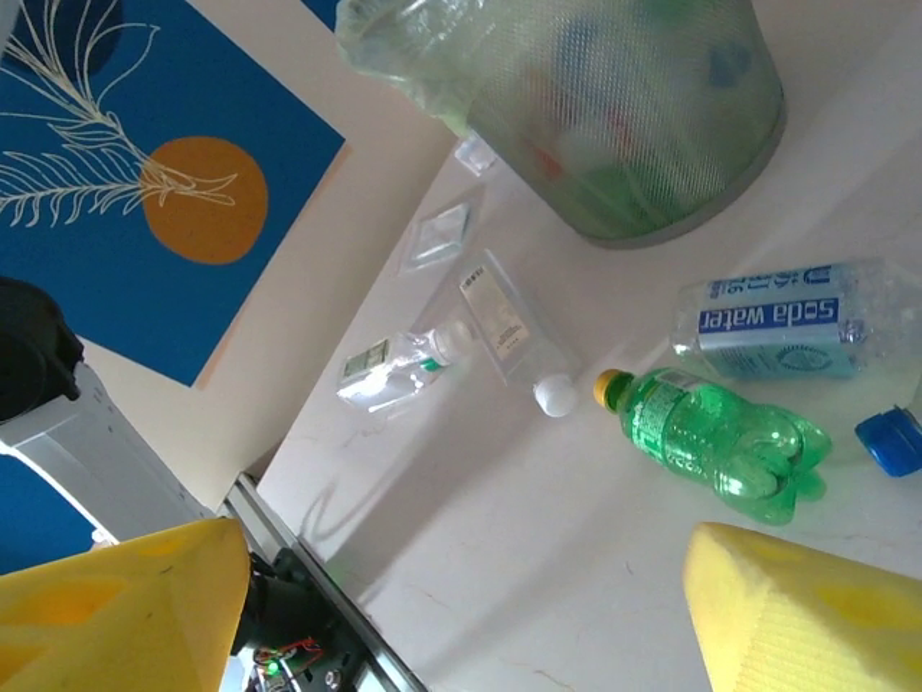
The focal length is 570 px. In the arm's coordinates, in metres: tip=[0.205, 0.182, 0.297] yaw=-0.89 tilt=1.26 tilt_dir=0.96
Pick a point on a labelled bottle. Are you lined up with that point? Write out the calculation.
Labelled bottle: pixel (526, 356)
Spot straight below the gripper: below the picture
Offset right in the picture ≈ -0.130 m
Offset up in the picture ≈ 0.249 m
Picture right, in the arm's axes = (cos(yaw), sin(yaw)) = (cos(-0.89), sin(-0.89)) = (0.629, -0.777)
Picture up, in the arm's axes = (-sin(yaw), cos(yaw)) = (0.777, 0.629)
Move = offset right × picture right + offset up × picture up = -0.130 × (0.629, -0.777) + 0.249 × (0.777, 0.629) = (0.112, 0.258) m
New position = tip + move = (0.205, 0.182) + (0.112, 0.258) = (0.317, 0.440) m
Distance to move = √(0.112² + 0.258²) = 0.281 m
Lined up (within 0.02 m)? 0.281 ≥ 0.02, so no
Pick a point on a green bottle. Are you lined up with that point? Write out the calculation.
Green bottle: pixel (757, 453)
Spot straight below the gripper: below the picture
Offset right in the picture ≈ 0.007 m
Offset up in the picture ≈ 0.112 m
Picture right, in the arm's axes = (cos(yaw), sin(yaw)) = (cos(-0.89), sin(-0.89)) = (0.629, -0.777)
Picture up, in the arm's axes = (-sin(yaw), cos(yaw)) = (0.777, 0.629)
Move = offset right × picture right + offset up × picture up = 0.007 × (0.629, -0.777) + 0.112 × (0.777, 0.629) = (0.091, 0.065) m
New position = tip + move = (0.205, 0.182) + (0.091, 0.065) = (0.296, 0.247) m
Distance to move = √(0.091² + 0.065²) = 0.112 m
Lined up (within 0.02 m)? 0.112 ≥ 0.02, so no
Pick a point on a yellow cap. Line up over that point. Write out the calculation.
Yellow cap: pixel (602, 381)
Spot straight below the gripper: below the picture
Offset right in the picture ≈ -0.080 m
Offset up in the picture ≈ 0.214 m
Picture right, in the arm's axes = (cos(yaw), sin(yaw)) = (cos(-0.89), sin(-0.89)) = (0.629, -0.777)
Picture up, in the arm's axes = (-sin(yaw), cos(yaw)) = (0.777, 0.629)
Move = offset right × picture right + offset up × picture up = -0.080 × (0.629, -0.777) + 0.214 × (0.777, 0.629) = (0.116, 0.197) m
New position = tip + move = (0.205, 0.182) + (0.116, 0.197) = (0.321, 0.379) m
Distance to move = √(0.116² + 0.197²) = 0.229 m
Already lined up (within 0.02 m)? 0.229 ≥ 0.02, so no
